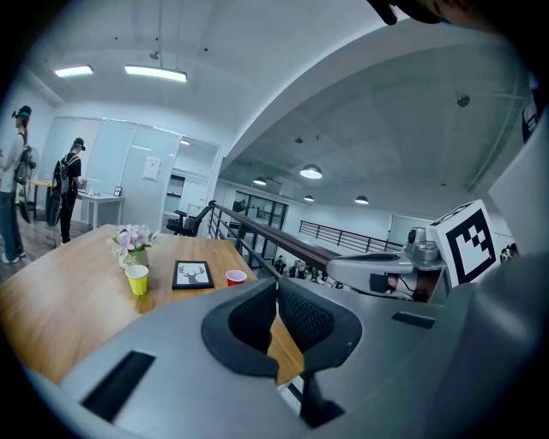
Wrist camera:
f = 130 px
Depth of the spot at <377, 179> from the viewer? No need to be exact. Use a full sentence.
The camera depth at the spot at <377, 179> is 4.3 metres.
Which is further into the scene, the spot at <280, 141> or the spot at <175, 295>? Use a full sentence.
Measured from the camera, the farther of the spot at <280, 141> and the spot at <175, 295> is the spot at <280, 141>.
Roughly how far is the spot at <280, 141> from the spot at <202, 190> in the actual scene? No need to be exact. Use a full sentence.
The estimated distance from the spot at <202, 190> to the spot at <280, 141> is 3.3 metres.
